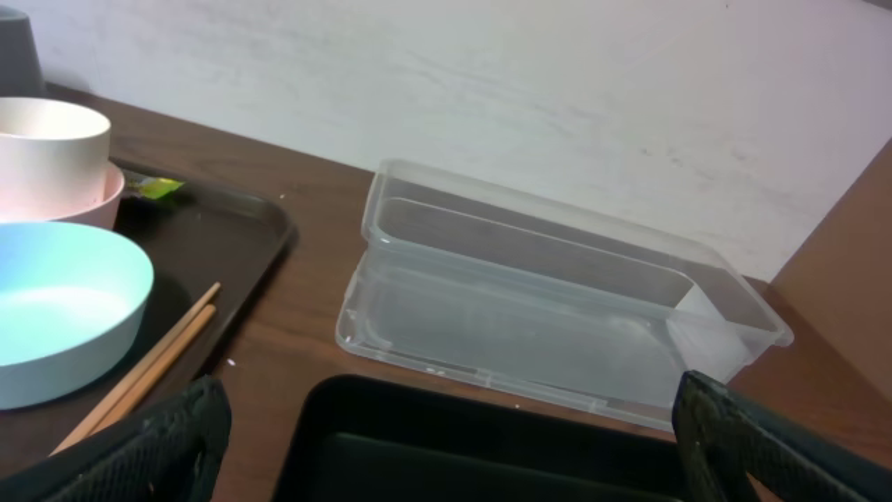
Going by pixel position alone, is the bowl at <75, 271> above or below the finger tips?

Above.

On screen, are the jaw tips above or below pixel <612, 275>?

Below.

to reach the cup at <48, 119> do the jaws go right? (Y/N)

N.

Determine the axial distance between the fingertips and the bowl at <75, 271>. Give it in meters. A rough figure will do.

0.18 m.

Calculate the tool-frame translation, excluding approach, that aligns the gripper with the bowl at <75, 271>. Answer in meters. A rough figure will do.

Left by 0.24 m / down by 0.06 m.

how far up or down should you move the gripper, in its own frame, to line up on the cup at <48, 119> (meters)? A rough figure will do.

Up by 0.02 m.

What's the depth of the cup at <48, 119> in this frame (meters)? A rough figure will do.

0.32 m.

